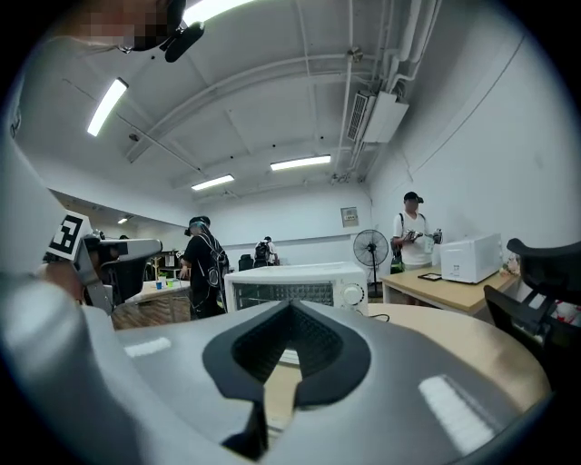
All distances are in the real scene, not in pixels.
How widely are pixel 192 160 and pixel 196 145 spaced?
1.735ft

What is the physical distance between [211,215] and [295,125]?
4072 millimetres

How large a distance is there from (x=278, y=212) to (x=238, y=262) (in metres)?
2.128

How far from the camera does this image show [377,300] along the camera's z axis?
2313mm

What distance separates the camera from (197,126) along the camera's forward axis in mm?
1953

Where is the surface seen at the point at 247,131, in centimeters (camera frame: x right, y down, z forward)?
(-86.7, -201.6, 232.7)

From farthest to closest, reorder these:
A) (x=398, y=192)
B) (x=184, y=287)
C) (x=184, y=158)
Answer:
(x=184, y=158)
(x=398, y=192)
(x=184, y=287)

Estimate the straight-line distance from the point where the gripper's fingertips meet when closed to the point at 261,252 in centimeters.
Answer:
282.6

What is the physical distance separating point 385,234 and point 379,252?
60.4 cm

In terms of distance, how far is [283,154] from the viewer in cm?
310.9

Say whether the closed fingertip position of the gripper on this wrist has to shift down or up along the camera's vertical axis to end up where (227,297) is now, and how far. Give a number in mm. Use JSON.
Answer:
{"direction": "down", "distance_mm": 175}

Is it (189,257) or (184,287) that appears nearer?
(189,257)

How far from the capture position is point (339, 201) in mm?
3924

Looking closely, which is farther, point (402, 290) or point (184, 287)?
point (184, 287)

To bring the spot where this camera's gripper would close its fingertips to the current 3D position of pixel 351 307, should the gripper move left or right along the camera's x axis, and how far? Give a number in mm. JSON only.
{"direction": "right", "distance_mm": 157}

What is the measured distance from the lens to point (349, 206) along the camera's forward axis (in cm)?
386.0

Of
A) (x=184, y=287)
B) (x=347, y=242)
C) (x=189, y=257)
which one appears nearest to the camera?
(x=189, y=257)

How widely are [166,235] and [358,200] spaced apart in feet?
23.803

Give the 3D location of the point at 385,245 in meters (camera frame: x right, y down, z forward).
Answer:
(2.115, 0.322, 2.682)

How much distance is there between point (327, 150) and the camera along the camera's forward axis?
2.954m

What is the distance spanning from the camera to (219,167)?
3233 millimetres

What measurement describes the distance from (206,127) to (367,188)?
4439 mm

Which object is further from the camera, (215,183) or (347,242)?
(347,242)

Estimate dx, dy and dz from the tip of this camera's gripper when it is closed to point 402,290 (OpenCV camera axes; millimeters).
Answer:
(888, 411, 740)

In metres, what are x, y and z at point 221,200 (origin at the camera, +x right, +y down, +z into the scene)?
(-2.515, -1.123, 4.580)

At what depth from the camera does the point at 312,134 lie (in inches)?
100.66

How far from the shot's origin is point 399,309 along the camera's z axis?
1.736ft
